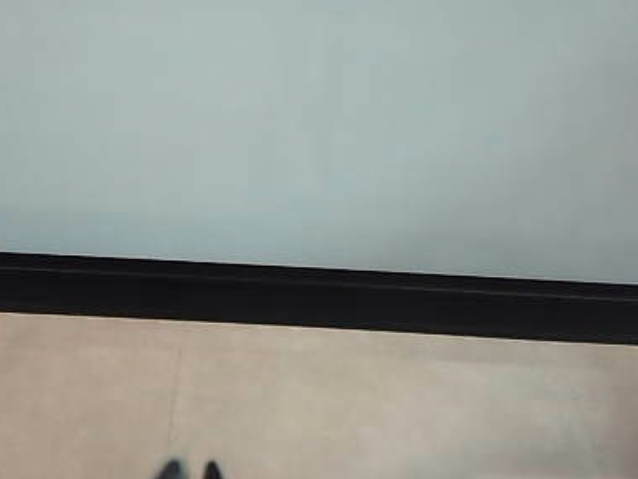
- What distance is the whiteboard seen at column 251, row 15 from the camera at? Report lengths in cm. Tell me briefly.
- Roughly 49.5 cm.
- How far does the whiteboard seen at column 251, row 15 sit from point column 93, row 325? Report lengths in cm. Tell me briefly.
- roughly 25.6 cm
- Looking at this photo, what's the depth of point column 437, row 113? Report lengths in cm. Tell me briefly.
- Roughly 54.7 cm.
- Tell me the distance between point column 437, row 113 and point column 175, row 343. Report lengths in cm. Tell me briefly.
- Close to 25.3 cm.
- Find out if point column 531, row 382 is farther than 100 cm from the camera
Yes or no?
- no
- Where along the depth axis is point column 175, row 343, counting from the camera? Report lengths in cm. Tell me briefly.
- Point column 175, row 343 sits about 56.0 cm away.
- Tell me how far into the scene point column 561, row 372 sits, measured from the camera. Report lengths in cm. Tell me briefly.
- The depth is 57.2 cm.
- What distance is point column 93, row 325 from the camera at? Report lengths in cm. Tell me briefly.
- Close to 56.6 cm.
